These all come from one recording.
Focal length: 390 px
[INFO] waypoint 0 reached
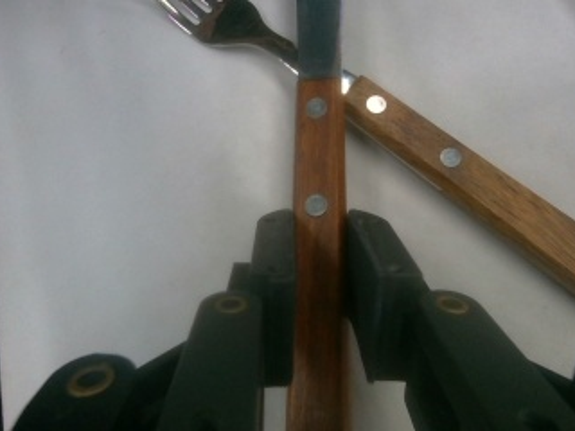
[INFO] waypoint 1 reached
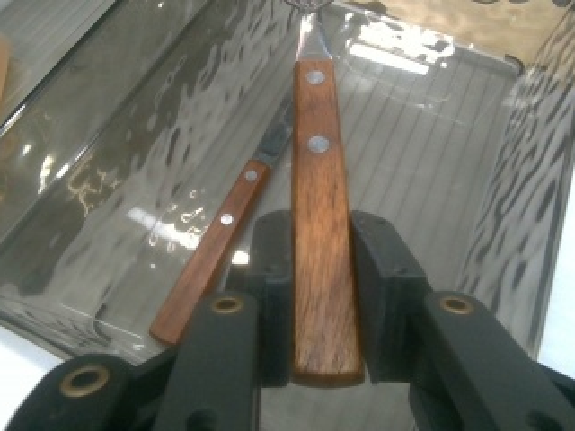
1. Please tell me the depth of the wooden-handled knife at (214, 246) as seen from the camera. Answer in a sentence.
That's 185 mm.
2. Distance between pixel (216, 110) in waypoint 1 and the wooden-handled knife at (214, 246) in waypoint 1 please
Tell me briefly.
Best guess: 76 mm.
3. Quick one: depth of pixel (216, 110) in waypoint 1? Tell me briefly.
Depth: 210 mm.
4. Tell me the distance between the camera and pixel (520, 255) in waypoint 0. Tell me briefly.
Somewhere near 116 mm.
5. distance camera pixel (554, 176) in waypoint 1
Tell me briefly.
137 mm.
